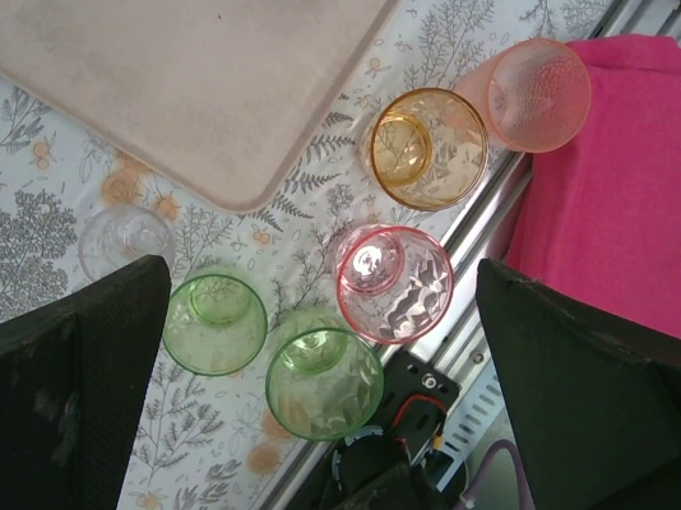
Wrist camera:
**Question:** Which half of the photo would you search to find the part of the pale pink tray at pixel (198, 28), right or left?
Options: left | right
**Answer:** left

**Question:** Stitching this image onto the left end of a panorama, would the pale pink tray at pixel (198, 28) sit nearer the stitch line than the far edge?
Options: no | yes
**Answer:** no

